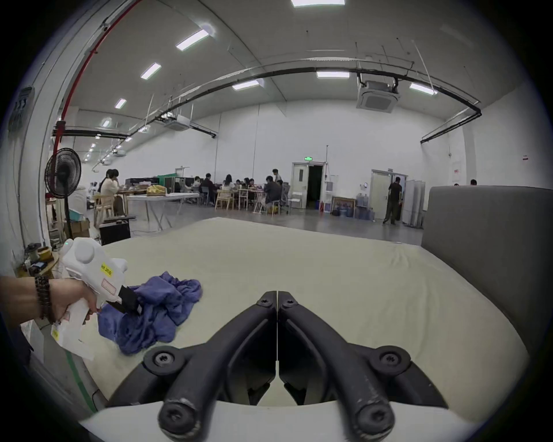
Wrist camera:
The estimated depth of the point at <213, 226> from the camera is 127.6 centimeters.
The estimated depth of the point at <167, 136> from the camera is 922.4 centimeters.
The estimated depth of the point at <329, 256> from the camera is 83.3 centimeters.
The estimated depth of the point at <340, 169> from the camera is 641.5 centimeters.
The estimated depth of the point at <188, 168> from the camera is 904.6 centimeters.
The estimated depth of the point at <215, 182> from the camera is 851.0 centimeters.
